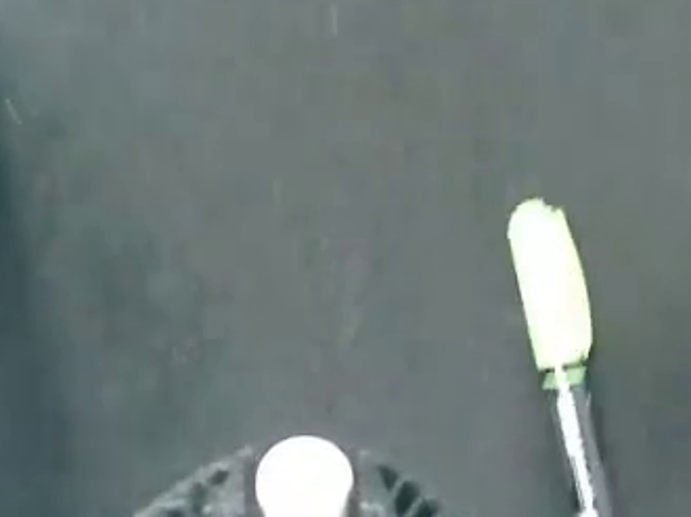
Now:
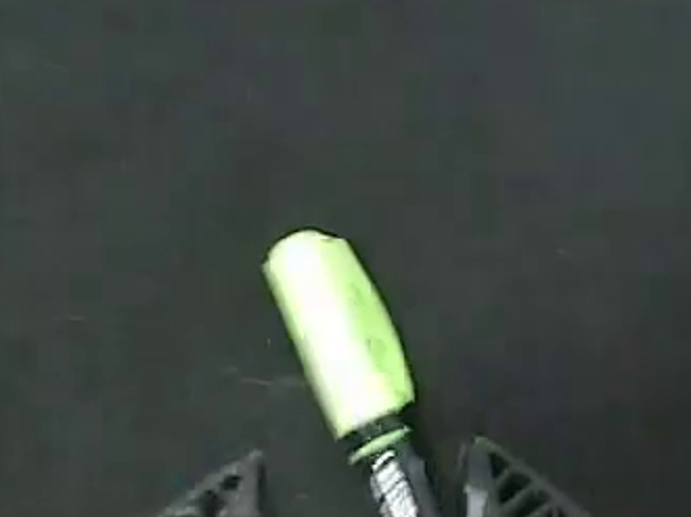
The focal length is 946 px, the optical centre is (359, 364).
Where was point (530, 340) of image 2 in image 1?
[688, 316]
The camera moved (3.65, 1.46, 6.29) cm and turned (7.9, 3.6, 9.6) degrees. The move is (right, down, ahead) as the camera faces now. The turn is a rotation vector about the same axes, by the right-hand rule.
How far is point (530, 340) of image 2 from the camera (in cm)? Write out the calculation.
In image 1: (688, 316)
Lens distortion: small
With the camera's turn undone = (688, 316) rotated by (-7.9, -3.6, -9.6) degrees = (621, 397)
Parallax in x = 621 − 530 = 91 px
Pixels from centre = 621 − 359 = 262 px
Depth = (focal length × move right − pixels from centre × move ahead) ÷ parallax = (946 × 3.65 − 262 × 6.29) ÷ 91 = (3452.9 − 1647.98) ÷ 91 = 1804.92 ÷ 91 = 19.8 cm
